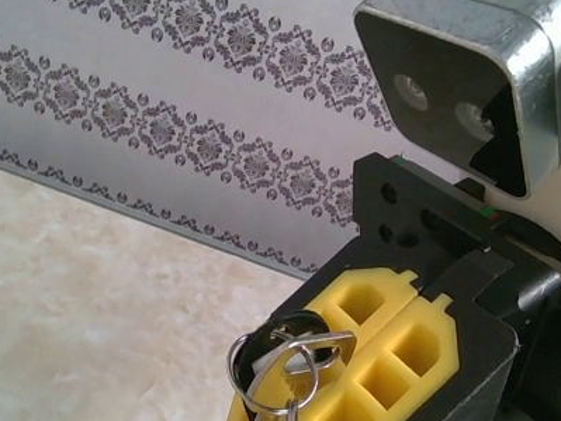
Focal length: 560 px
[request] Which lies at a shorter distance from the camera: the surface at <453, 40> or the surface at <113, 141>?
[reply] surface at <453, 40>
[request] With the surface at <99, 306> as zero, what's the depth of the surface at <307, 206> in cm? Just the number.
[reply] 19.9
[request] What's the range from the camera to the surface at <557, 57> in cm? Just the number.
[reply] 9.6
[request] Depth reading at the surface at <380, 351> in cm? Just the number.
[reply] 12.7
[request] Report the depth value at the surface at <220, 224>. Answer in cm. Just the number.
[reply] 71.7
